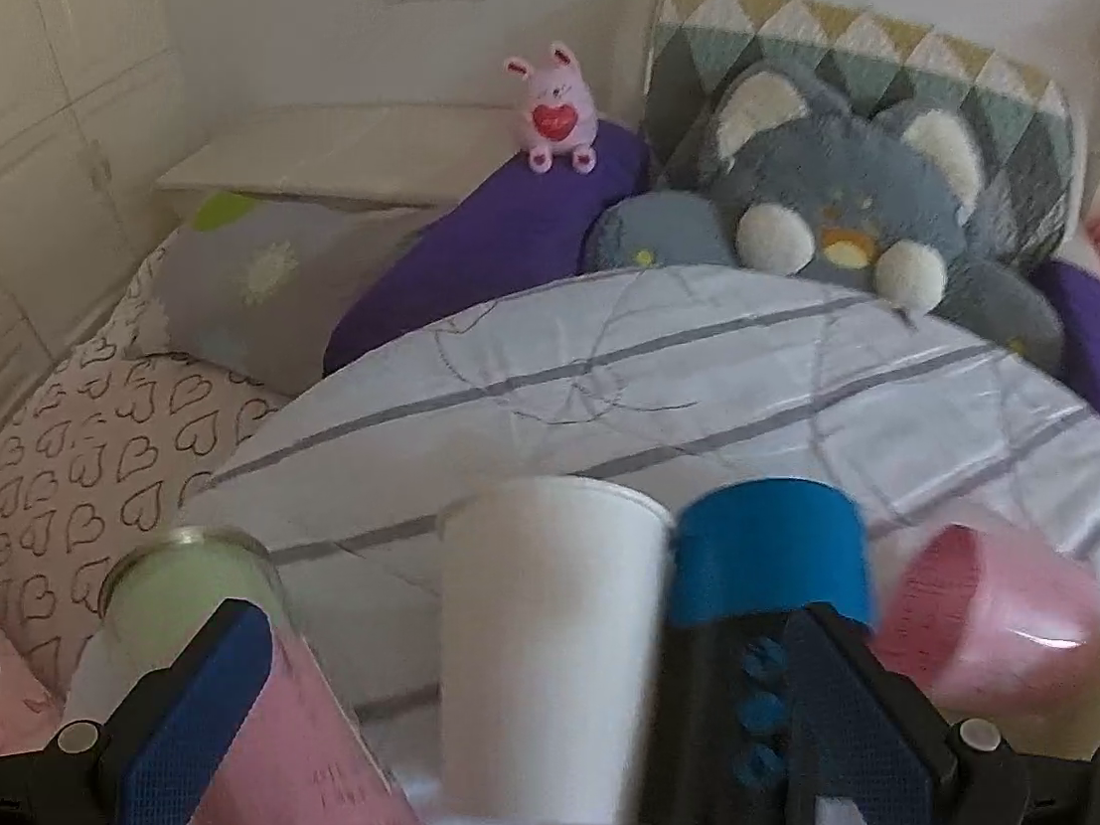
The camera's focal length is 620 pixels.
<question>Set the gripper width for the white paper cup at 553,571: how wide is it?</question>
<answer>0.055 m</answer>
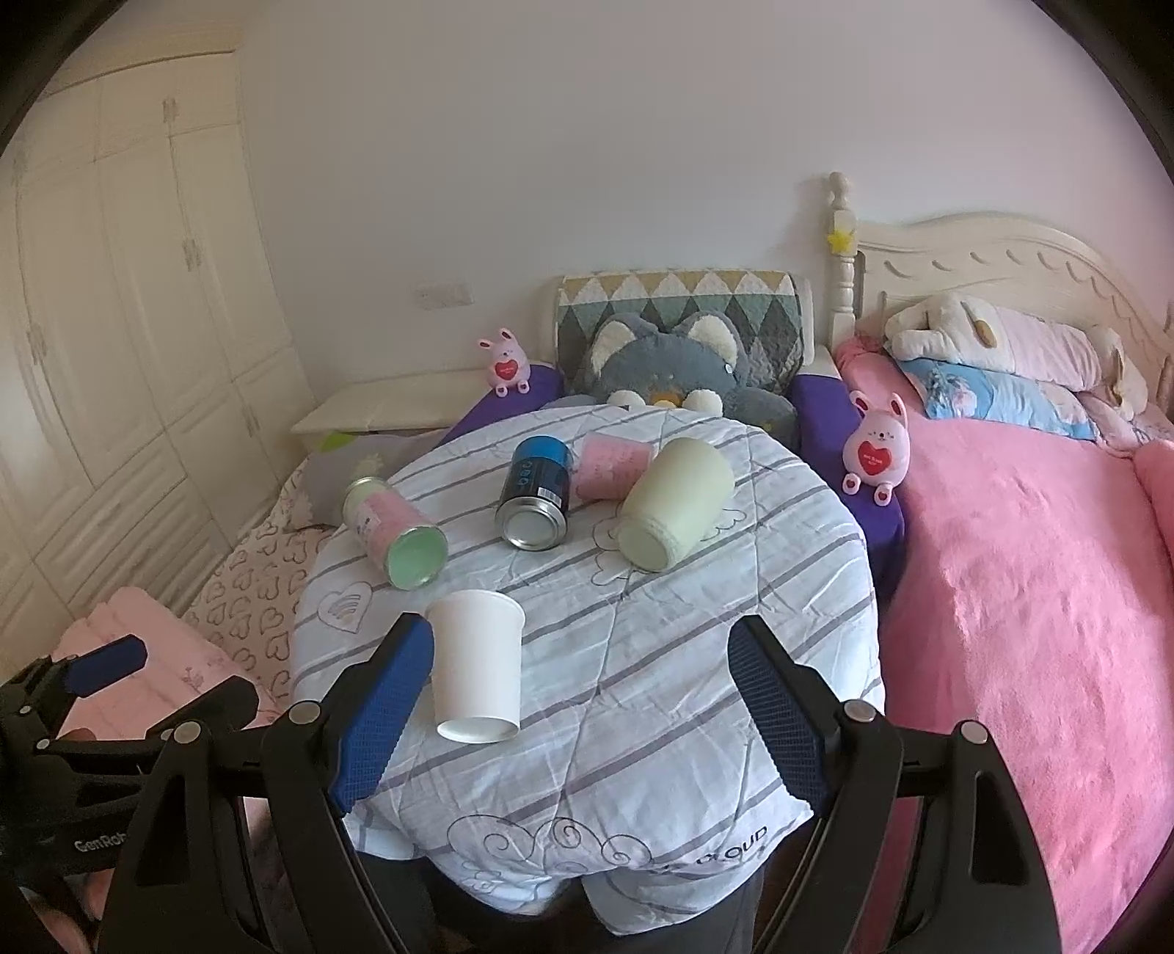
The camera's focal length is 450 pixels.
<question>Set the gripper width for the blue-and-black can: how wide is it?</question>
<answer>0.059 m</answer>
